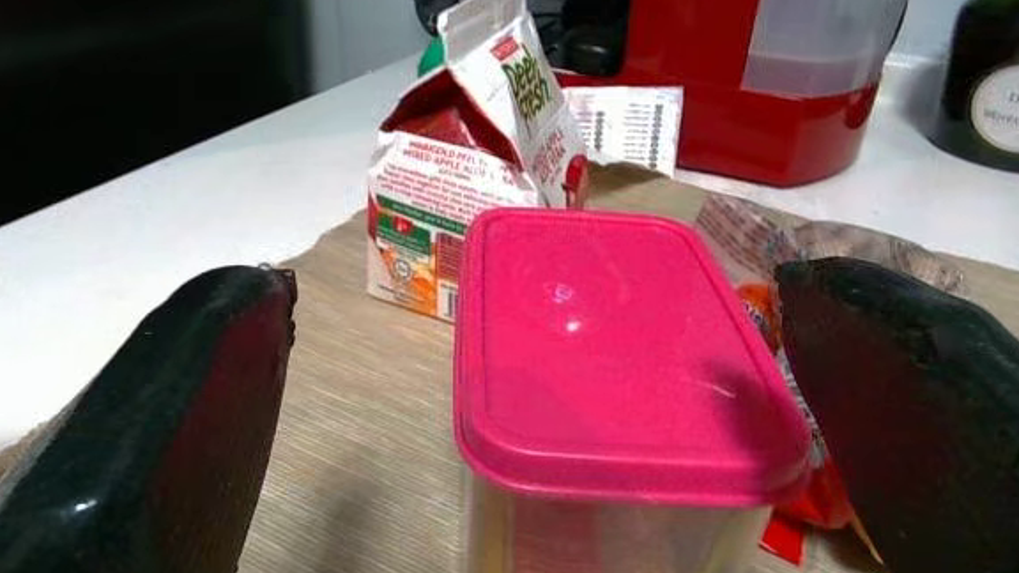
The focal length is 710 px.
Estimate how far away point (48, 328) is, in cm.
24.4
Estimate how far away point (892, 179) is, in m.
0.419
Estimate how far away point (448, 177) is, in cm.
23.0
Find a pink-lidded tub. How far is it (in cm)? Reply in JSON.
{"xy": [632, 430], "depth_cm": 12.2}
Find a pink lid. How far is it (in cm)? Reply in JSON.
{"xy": [616, 377], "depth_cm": 13.4}
